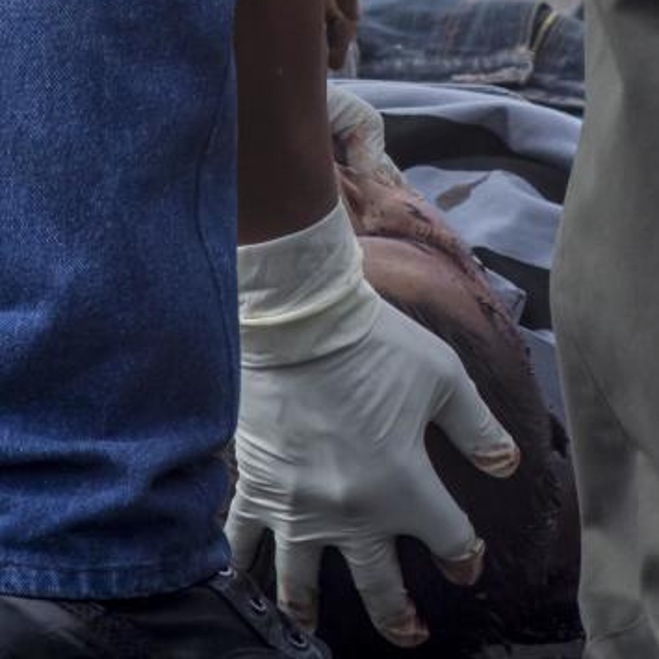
Question: From this vantage point, how far off is the white latex glove near (348, 429)?
a. 0.8 meters
b. 1.3 meters
c. 2.1 meters
Answer: c. 2.1 meters

